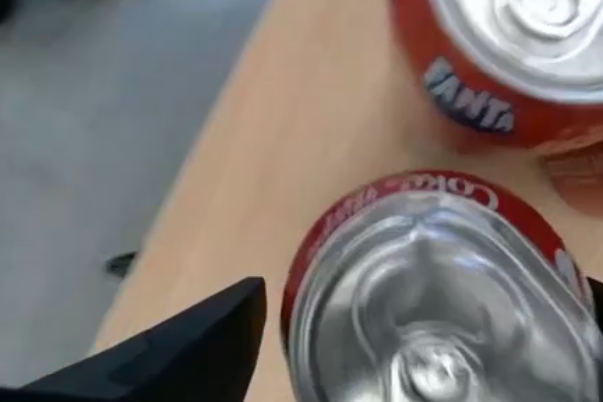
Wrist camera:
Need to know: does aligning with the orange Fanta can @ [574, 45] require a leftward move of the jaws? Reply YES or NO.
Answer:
NO
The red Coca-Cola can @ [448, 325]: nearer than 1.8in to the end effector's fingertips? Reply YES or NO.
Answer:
YES
